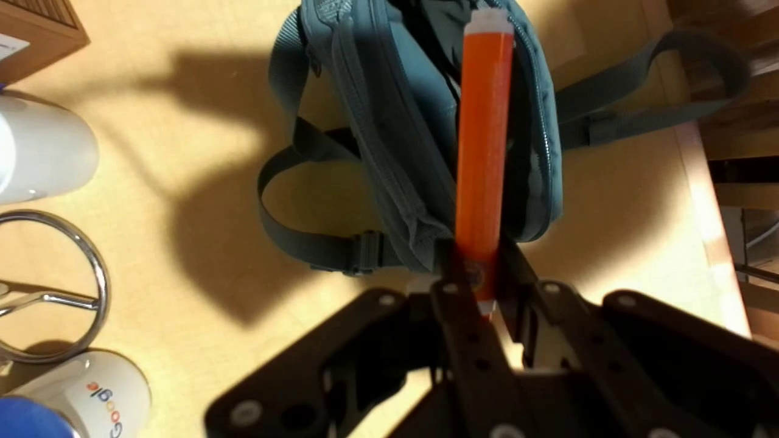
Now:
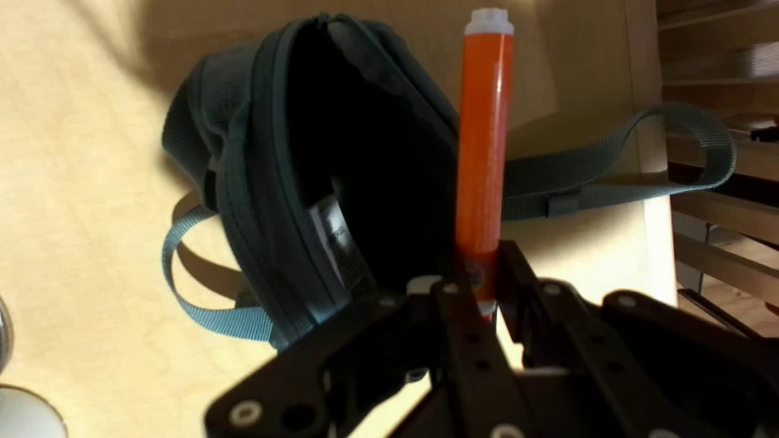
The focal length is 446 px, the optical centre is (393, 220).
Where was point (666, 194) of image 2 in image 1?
[693, 119]
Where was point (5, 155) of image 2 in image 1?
[120, 130]
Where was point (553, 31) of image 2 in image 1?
out of view
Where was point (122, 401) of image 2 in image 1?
[203, 360]
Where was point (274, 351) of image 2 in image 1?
[346, 299]
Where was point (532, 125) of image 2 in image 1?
[566, 66]
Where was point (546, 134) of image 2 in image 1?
[579, 72]
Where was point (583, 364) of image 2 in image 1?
on the gripper
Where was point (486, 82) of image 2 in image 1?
moved
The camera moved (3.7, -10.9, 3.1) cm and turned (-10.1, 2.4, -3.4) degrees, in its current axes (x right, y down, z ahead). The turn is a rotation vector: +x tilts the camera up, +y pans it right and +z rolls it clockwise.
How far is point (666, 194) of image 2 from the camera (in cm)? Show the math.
Match in image 1: (693, 119)
Lens distortion: small
Corrected for the turn = (693, 119) rotated by (10.1, -2.4, 3.4) degrees = (689, 55)
Shift in y = 55 - 194 = -139 px
Pixels from centre = 55 - 220 = -165 px
Depth = (focal length * move down - pixels from centre * move ahead) / shift = (446 * (-10.9) - (-165) * 3.1) / (-139) = (-4861.4 - (-511.5)) / (-139) = -4349.9 / (-139) = 31.3 cm
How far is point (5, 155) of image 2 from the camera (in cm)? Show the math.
Match in image 1: (120, 130)
Lens distortion: small
Corrected for the turn = (120, 130) rotated by (10.1, -2.4, 3.4) degrees = (85, 22)
Shift in y = 22 - 155 = -133 px
Pixels from centre = 22 - 220 = -198 px
Depth = (focal length * move down - pixels from centre * move ahead) / shift = (446 * (-10.9) - (-198) * 3.1) / (-133) = (-4861.4 - (-613.8)) / (-133) = -4247.6 / (-133) = 31.9 cm
